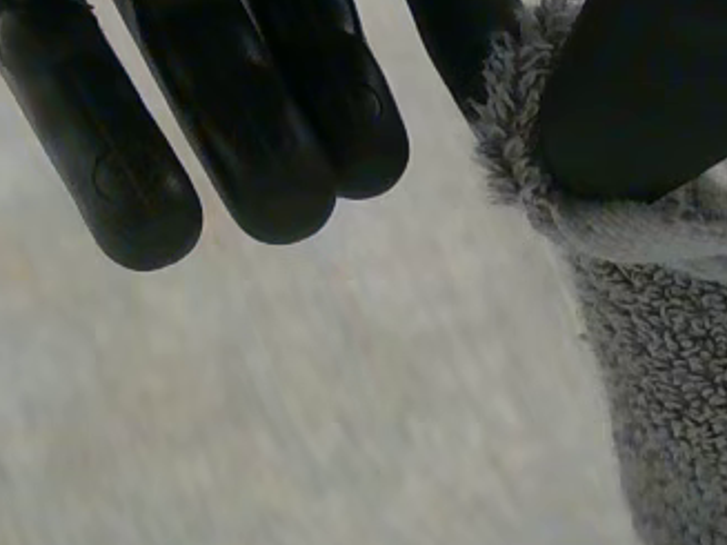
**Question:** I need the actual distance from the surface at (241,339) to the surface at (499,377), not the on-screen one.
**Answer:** 196 millimeters

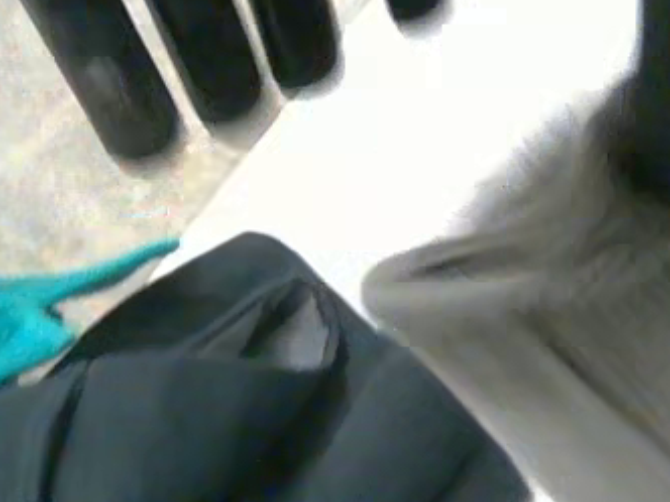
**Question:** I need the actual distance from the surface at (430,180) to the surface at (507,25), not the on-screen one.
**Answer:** 82 millimeters

